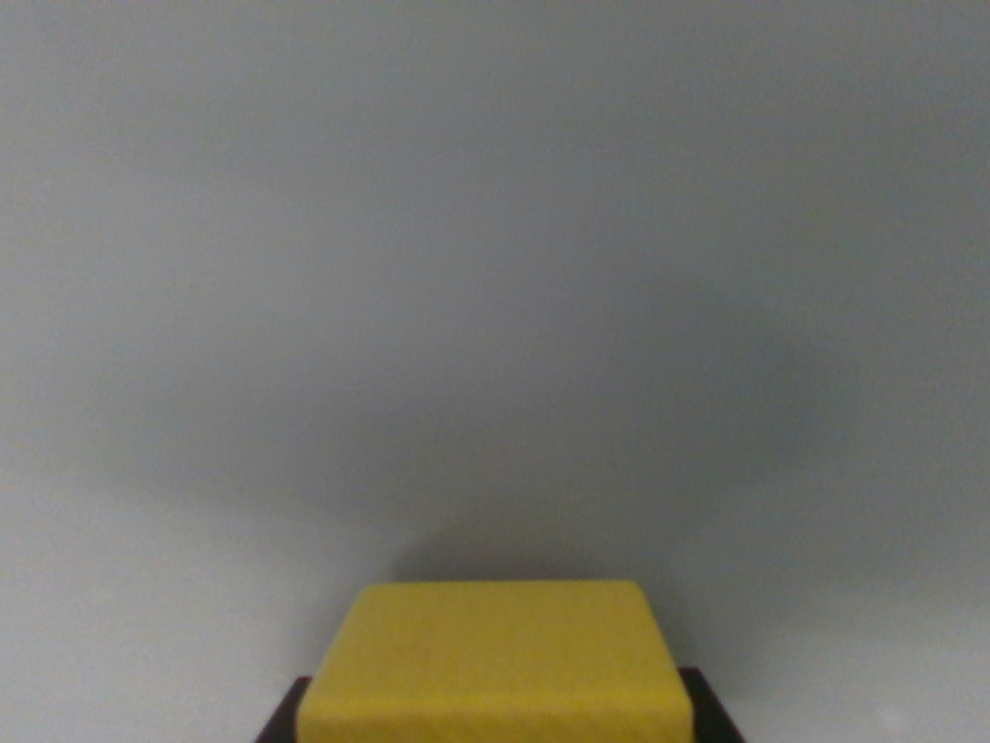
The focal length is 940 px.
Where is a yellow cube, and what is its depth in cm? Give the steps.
Location: (548, 661)
Edges: (324, 661), (673, 661)
Size in the image = 673 - 324 = 349 px
Actual size ≈ 4.3 cm
Depth = focal length · actual size / size in the image = 940 · 4.3 / 349 = 11.6 cm
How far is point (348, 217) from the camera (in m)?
0.142
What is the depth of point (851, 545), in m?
0.146
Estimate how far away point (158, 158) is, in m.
0.142
